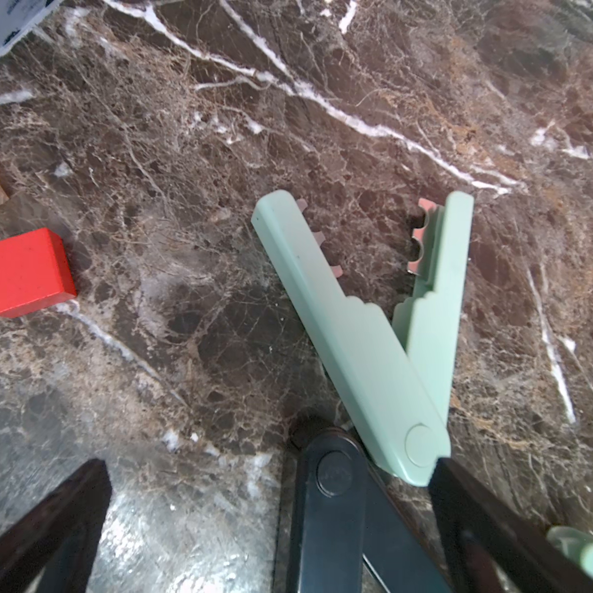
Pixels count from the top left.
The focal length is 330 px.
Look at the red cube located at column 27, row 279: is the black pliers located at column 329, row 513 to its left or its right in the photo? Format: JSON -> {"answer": "right"}
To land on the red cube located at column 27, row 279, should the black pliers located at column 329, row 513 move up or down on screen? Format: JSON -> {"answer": "up"}
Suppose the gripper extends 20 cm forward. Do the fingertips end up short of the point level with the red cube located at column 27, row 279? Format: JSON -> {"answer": false}
